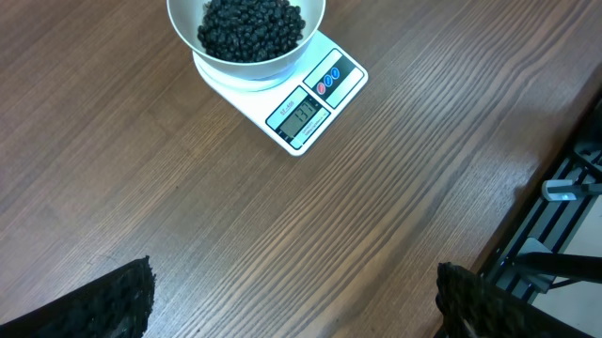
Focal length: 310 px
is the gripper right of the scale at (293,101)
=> Yep.
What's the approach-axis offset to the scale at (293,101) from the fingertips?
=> To be level with the scale at (293,101), the gripper must still advance 31.3 centimetres.
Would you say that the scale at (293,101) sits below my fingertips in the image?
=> Nope.
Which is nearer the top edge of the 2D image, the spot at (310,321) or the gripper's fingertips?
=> The gripper's fingertips are closer to the top edge than the spot at (310,321).
